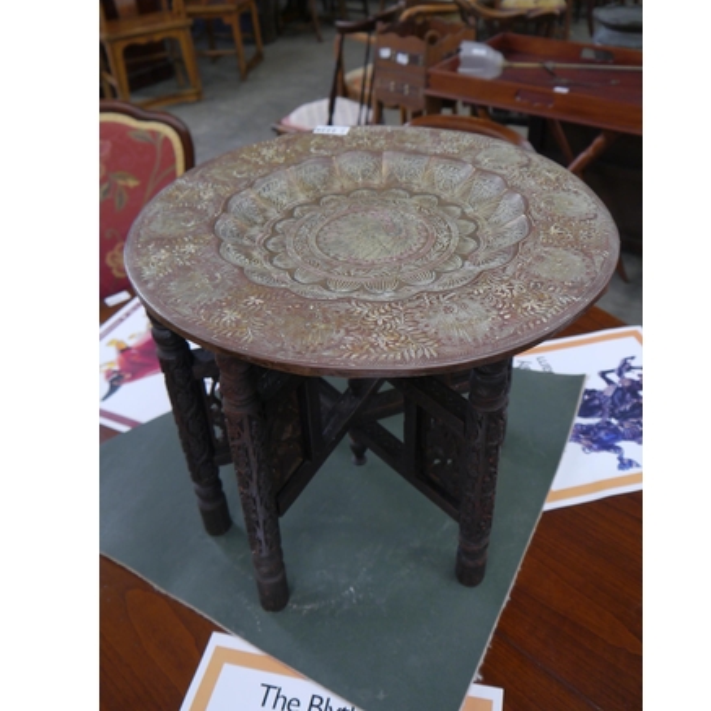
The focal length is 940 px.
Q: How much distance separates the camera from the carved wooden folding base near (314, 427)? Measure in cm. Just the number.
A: 115.2
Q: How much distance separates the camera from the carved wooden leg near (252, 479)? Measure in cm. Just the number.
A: 102.4
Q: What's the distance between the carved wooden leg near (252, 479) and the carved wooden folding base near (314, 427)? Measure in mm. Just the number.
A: 147
